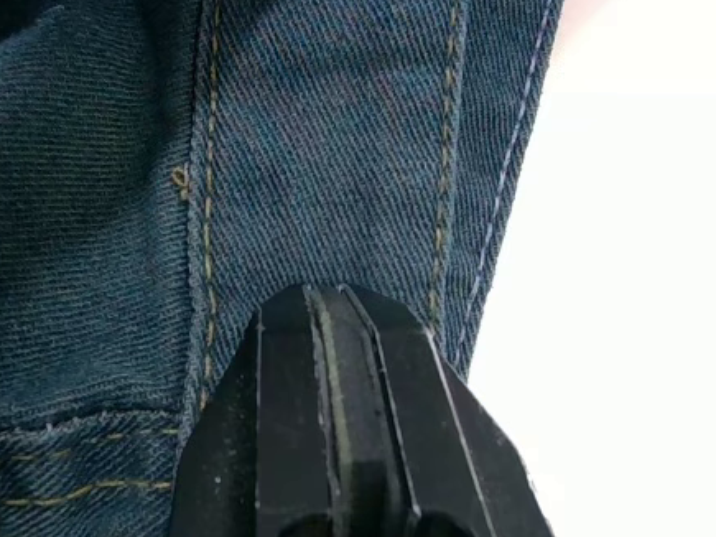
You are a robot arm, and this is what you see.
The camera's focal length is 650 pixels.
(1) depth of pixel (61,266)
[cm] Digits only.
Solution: 8.6
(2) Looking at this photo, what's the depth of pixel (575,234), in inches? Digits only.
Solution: 4.5
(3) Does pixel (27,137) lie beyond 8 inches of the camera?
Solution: No.
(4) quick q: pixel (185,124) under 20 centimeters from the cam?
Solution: Yes.
